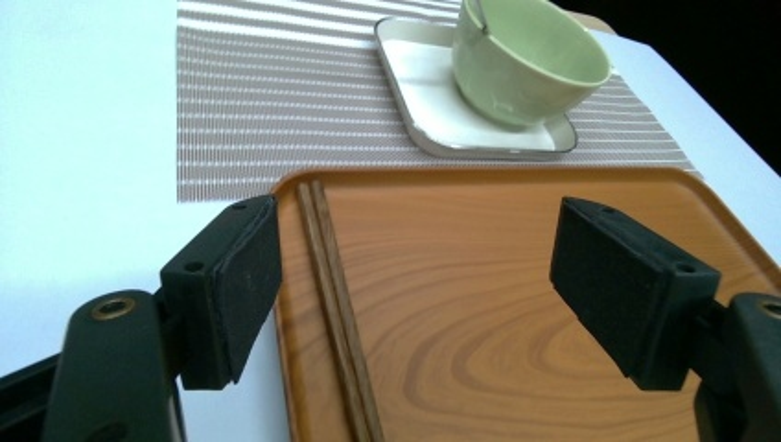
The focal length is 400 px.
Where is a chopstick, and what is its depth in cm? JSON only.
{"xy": [323, 247], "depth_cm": 20.3}
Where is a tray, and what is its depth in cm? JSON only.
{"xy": [492, 371], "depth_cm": 19.5}
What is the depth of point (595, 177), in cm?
31.3
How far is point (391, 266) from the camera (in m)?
0.21
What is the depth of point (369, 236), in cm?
21.7
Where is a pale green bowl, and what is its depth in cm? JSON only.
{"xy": [511, 78], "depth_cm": 26.7}
